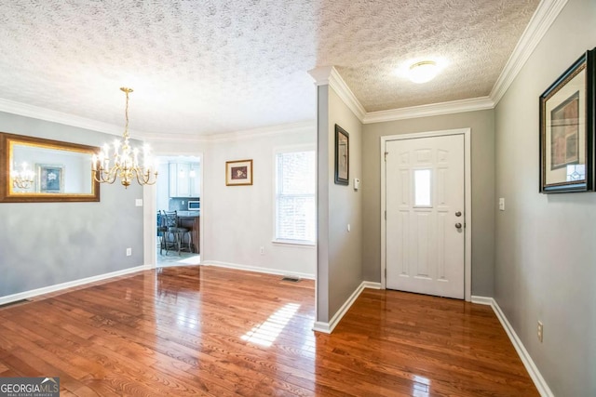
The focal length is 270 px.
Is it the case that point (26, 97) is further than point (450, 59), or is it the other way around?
point (26, 97)

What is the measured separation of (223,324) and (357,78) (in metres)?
2.73

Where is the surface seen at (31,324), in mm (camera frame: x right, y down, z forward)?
(-2575, 1222, 2596)

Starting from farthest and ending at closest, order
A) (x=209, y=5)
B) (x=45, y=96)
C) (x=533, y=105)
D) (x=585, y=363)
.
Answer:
(x=45, y=96)
(x=533, y=105)
(x=209, y=5)
(x=585, y=363)

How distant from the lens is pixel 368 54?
2.18m

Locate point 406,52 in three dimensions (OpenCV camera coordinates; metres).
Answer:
(0.87, -1.17, 2.16)

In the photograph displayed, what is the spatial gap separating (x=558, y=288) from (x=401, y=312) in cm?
156

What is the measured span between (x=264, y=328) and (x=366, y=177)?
2284 millimetres

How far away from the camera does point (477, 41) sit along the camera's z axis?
1987mm

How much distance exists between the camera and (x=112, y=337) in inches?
93.4

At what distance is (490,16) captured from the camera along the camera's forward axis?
67.4 inches

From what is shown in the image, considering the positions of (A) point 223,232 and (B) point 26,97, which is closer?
(B) point 26,97

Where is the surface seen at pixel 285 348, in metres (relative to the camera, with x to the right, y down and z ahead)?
(-0.10, 1.23, 2.21)

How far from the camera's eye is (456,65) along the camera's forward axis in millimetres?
2359

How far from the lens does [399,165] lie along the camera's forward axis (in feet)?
11.5

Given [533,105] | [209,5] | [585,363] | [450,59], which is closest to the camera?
[585,363]

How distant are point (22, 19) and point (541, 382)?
4040 mm

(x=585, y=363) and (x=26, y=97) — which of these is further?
(x=26, y=97)

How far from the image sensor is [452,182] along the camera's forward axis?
3.26m

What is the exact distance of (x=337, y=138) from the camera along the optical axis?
269 centimetres

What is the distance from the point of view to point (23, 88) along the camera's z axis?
2.85 m

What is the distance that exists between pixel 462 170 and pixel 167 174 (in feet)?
24.0

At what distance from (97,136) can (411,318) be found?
4952mm
